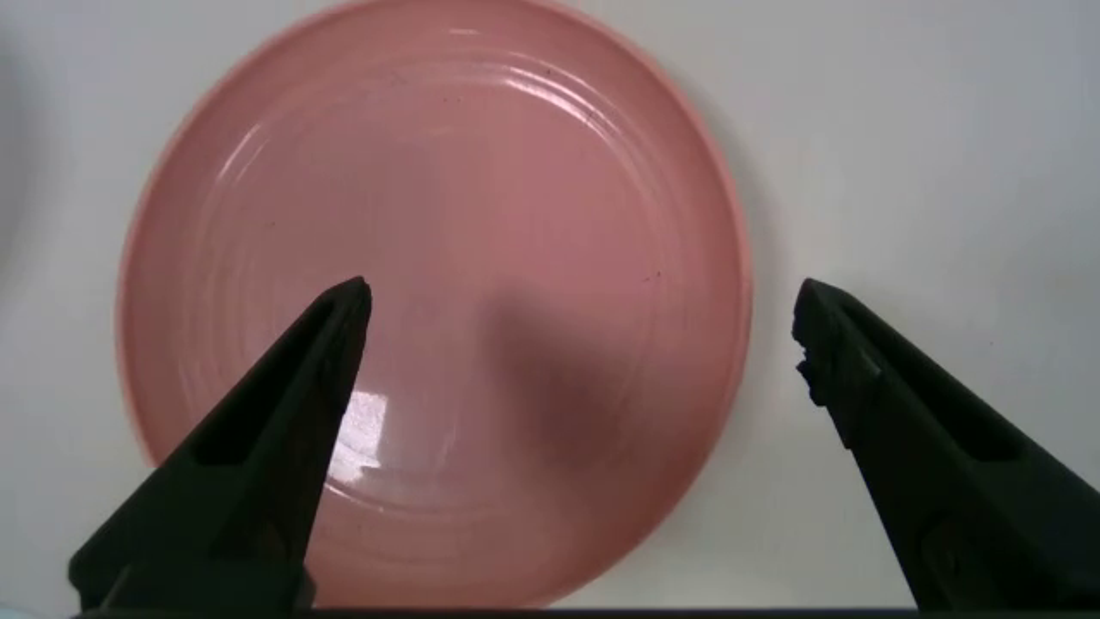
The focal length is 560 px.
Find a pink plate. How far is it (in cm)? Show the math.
Pixel: (437, 294)
Edges: (117, 303), (750, 303)
Apparent span = 750 − 117 = 633 px
Physical span ≈ 17.8 cm
Distance = focal length × physical span ÷ apparent span = 560 × 17.8 ÷ 633 = 15.7 cm
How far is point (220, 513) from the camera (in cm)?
6.6
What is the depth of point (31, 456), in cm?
18.0
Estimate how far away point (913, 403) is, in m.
0.087
